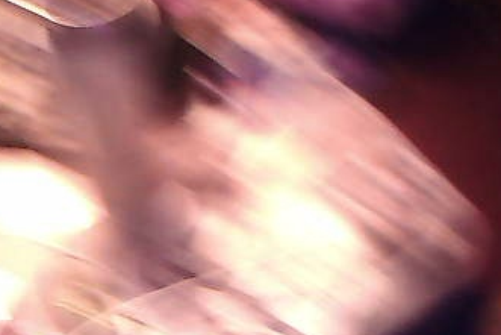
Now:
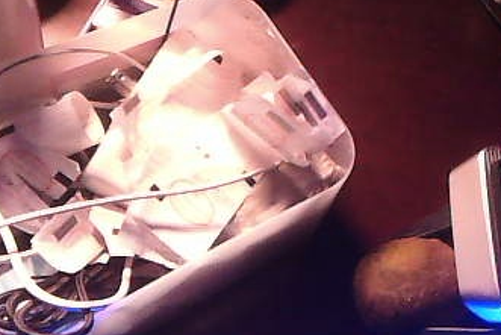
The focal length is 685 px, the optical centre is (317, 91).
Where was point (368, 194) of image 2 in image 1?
[494, 261]
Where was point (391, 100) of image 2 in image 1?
out of view
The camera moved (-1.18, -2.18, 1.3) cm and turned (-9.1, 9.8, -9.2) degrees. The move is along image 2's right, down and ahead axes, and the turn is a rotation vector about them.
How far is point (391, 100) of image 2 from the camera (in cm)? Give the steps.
In image 1: out of view, so can't triangulate
Depth: about 52.0 cm
